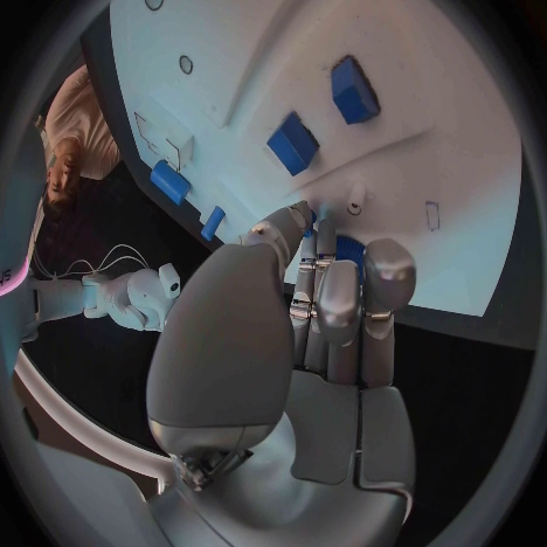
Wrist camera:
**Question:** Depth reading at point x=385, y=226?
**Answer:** Roughly 9.3 centimeters

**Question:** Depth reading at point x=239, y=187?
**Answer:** Roughly 15.5 centimeters

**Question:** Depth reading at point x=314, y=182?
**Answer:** Roughly 10.2 centimeters

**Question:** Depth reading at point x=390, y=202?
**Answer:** Roughly 7.7 centimeters

